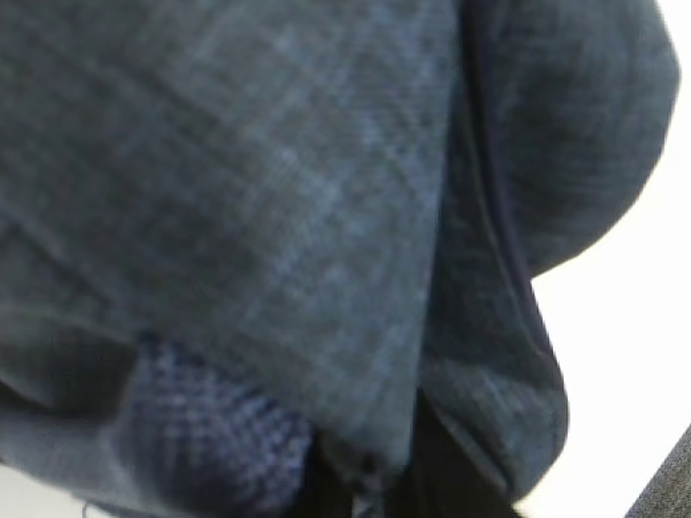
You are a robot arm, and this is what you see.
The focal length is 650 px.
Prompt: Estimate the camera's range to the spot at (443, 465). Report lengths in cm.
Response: About 9.0cm.

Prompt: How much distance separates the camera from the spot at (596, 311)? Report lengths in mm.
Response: About 281mm.

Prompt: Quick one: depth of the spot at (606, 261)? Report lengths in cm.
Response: About 29.1cm.

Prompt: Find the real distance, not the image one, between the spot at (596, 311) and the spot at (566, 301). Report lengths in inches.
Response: About 0.6in.

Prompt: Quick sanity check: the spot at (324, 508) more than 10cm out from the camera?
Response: No.

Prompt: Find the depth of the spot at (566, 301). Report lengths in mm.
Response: About 279mm.

